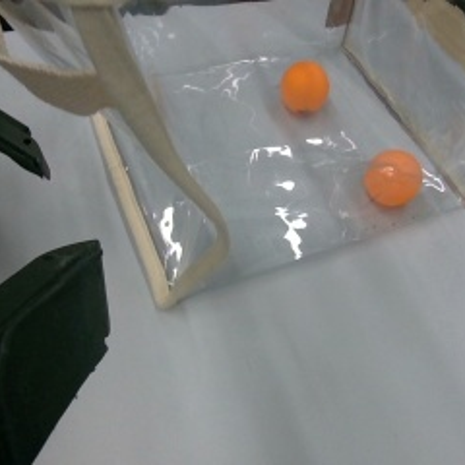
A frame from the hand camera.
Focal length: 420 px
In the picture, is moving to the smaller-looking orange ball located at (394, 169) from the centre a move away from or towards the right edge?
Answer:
towards
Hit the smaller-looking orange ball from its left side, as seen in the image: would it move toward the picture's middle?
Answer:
no
